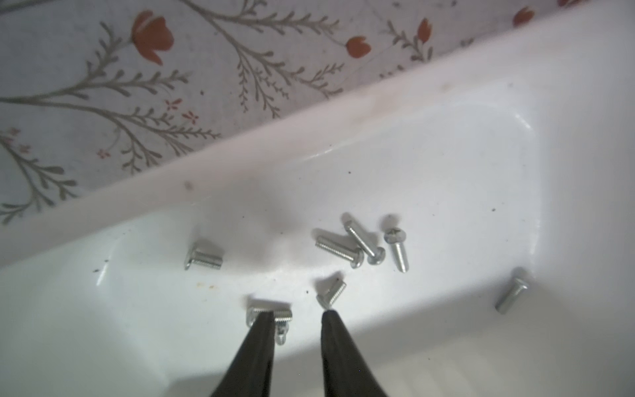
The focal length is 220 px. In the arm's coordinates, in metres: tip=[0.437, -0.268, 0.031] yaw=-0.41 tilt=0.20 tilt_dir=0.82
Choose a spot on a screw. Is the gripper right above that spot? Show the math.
Screw: pixel (375, 252)
Going straight down, the gripper lands at: (301, 295)
Error right in the picture ~ 0.036 m
Error up in the picture ~ 0.021 m
Picture right, in the arm's axes = (cos(yaw), sin(yaw)) = (cos(-0.41), sin(-0.41)) = (0.917, -0.399)
Picture up, in the arm's axes = (-sin(yaw), cos(yaw)) = (0.399, 0.917)
Move = error right * picture right + error up * picture up = 0.036 * (0.917, -0.399) + 0.021 * (0.399, 0.917) = (0.041, 0.005) m
Target = tip + move = (0.437, -0.268) + (0.041, 0.005) = (0.478, -0.263) m
Distance to move = sqrt(0.041**2 + 0.005**2) = 0.041 m
Lined up (within 0.02 m)? 0.041 >= 0.02, so no
